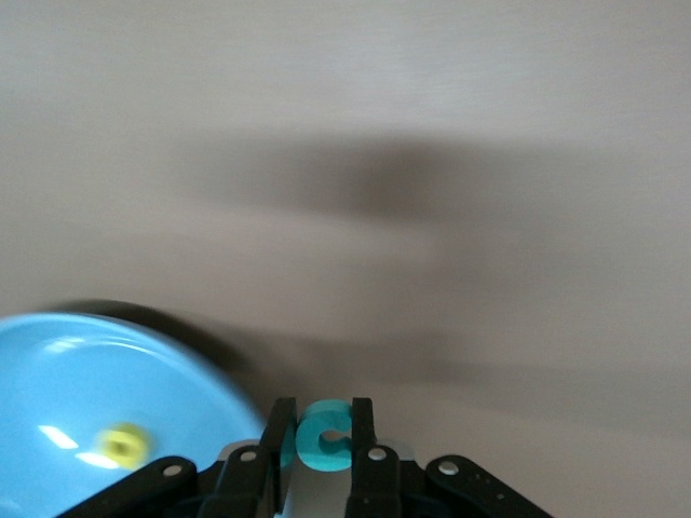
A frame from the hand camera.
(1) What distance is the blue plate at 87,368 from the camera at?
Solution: 22.8 cm.
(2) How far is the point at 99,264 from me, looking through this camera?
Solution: 21.4 cm.
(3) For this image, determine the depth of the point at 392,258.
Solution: 19.5 cm.
